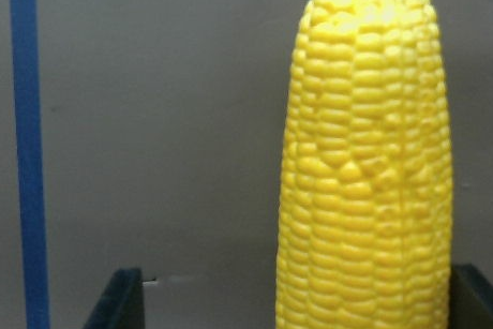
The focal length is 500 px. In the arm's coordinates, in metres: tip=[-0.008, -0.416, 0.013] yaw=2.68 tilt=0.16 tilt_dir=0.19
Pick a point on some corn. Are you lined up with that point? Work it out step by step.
Corn: pixel (367, 192)
Going straight down, the gripper lands at: (290, 278)
Offset right in the picture ≈ 0.020 m
Offset up in the picture ≈ 0.042 m
Picture right, in the arm's axes = (cos(yaw), sin(yaw)) = (cos(2.68), sin(2.68)) = (-0.895, 0.445)
Picture up, in the arm's axes = (-sin(yaw), cos(yaw)) = (-0.445, -0.895)
Move = offset right × picture right + offset up × picture up = 0.020 × (-0.895, 0.445) + 0.042 × (-0.445, -0.895) = (-0.037, -0.029) m
Goal = tip + move = (-0.008, -0.416) + (-0.037, -0.029) = (-0.045, -0.445) m
Distance to move = √((-0.037)² + (-0.029)²) = 0.047 m
Lined up (within 0.02 m)? 0.047 ≥ 0.02, so no
